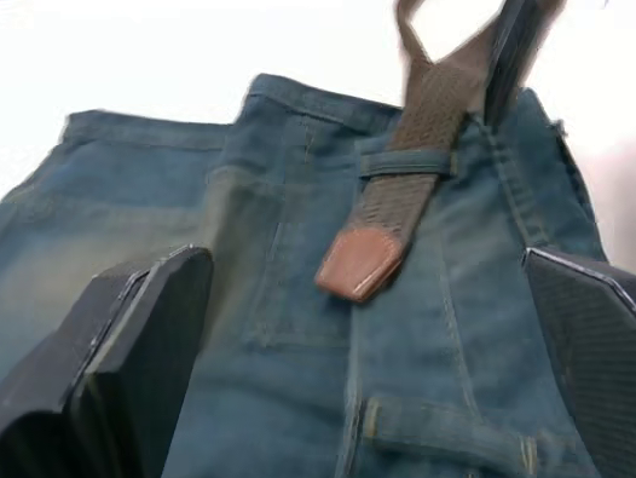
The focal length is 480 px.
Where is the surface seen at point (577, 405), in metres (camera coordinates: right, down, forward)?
(0.045, 0.029, 0.079)

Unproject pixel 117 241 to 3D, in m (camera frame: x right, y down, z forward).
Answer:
(-0.109, 0.001, 0.264)

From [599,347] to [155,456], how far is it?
7.0 cm

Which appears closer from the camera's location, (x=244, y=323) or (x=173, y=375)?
(x=173, y=375)

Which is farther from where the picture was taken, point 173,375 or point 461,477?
point 461,477

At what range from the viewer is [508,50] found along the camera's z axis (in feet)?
0.609

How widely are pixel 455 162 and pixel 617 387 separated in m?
0.219

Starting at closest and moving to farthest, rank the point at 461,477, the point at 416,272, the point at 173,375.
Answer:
the point at 173,375, the point at 461,477, the point at 416,272

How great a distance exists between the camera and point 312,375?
21.1 cm

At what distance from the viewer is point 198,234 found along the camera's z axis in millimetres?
256

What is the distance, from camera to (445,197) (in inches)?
10.56

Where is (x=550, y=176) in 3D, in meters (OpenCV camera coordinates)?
(0.135, -0.037, 0.269)

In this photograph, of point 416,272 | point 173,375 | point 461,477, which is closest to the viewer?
point 173,375

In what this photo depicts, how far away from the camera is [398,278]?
9.52 inches

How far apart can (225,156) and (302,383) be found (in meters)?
0.141

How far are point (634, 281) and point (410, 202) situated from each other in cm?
18.8

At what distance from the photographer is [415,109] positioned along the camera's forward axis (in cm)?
29.3

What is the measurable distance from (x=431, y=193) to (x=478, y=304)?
0.231 ft

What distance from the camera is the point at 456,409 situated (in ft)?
0.627

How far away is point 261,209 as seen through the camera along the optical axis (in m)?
0.264

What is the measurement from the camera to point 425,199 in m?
0.260

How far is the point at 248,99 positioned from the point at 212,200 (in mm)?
81

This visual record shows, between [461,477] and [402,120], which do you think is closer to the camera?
[461,477]
